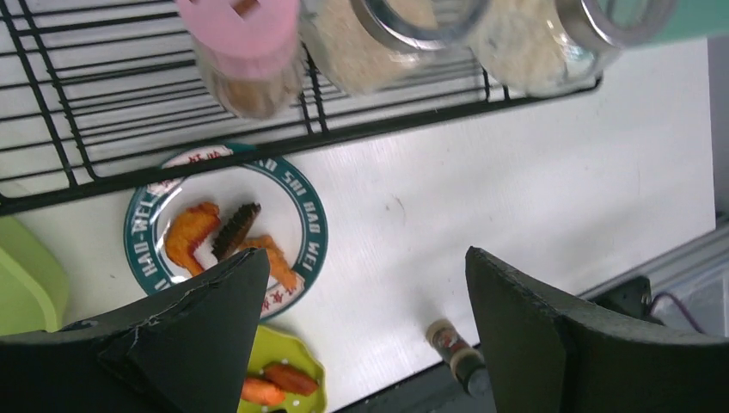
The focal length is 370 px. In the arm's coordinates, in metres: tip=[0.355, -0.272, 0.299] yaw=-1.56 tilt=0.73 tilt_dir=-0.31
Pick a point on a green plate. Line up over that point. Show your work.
Green plate: at (279, 348)
Going straight down, the gripper lands at: (303, 183)
Gap right in the image ≈ -0.033 m
Gap up in the image ≈ -0.197 m
Image right, in the arm's axes = (cos(yaw), sin(yaw)) = (cos(-1.56), sin(-1.56)) = (0.011, -1.000)
Image up, in the arm's axes = (-sin(yaw), cos(yaw)) = (1.000, 0.011)
Move = gap right × image right + gap up × image up = -0.033 × (0.011, -1.000) + (-0.197) × (1.000, 0.011) = (-0.197, 0.031) m
New position = tip + move = (0.355, -0.272) + (-0.197, 0.031) = (0.158, -0.241) m
Distance to move = √((-0.197)² + 0.031²) = 0.199 m
Lined up already (within 0.02 m)? 0.199 ≥ 0.02, so no
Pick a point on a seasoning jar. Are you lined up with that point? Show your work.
Seasoning jar: at (244, 30)
Going straight down, the gripper lands at: (303, 183)
Gap right in the image ≈ -0.042 m
Gap up in the image ≈ 0.088 m
Image right, in the arm's axes = (cos(yaw), sin(yaw)) = (cos(-1.56), sin(-1.56)) = (0.011, -1.000)
Image up, in the arm's axes = (-sin(yaw), cos(yaw)) = (1.000, 0.011)
Move = gap right × image right + gap up × image up = -0.042 × (0.011, -1.000) + 0.088 × (1.000, 0.011) = (0.088, 0.043) m
New position = tip + move = (0.355, -0.272) + (0.088, 0.043) = (0.443, -0.229) m
Distance to move = √(0.088² + 0.043²) = 0.098 m
Lined up (within 0.02 m)? 0.098 ≥ 0.02, so no
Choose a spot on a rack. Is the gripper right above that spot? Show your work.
Rack: at (107, 105)
Going straight down, the gripper lands at: (303, 183)
Gap right in the image ≈ -0.179 m
Gap up in the image ≈ 0.078 m
Image right, in the arm's axes = (cos(yaw), sin(yaw)) = (cos(-1.56), sin(-1.56)) = (0.011, -1.000)
Image up, in the arm's axes = (-sin(yaw), cos(yaw)) = (1.000, 0.011)
Move = gap right × image right + gap up × image up = -0.179 × (0.011, -1.000) + 0.078 × (1.000, 0.011) = (0.076, 0.180) m
New position = tip + move = (0.355, -0.272) + (0.076, 0.180) = (0.431, -0.092) m
Distance to move = √(0.076² + 0.180²) = 0.195 m
Lined up (within 0.02 m)? 0.195 ≥ 0.02, so no
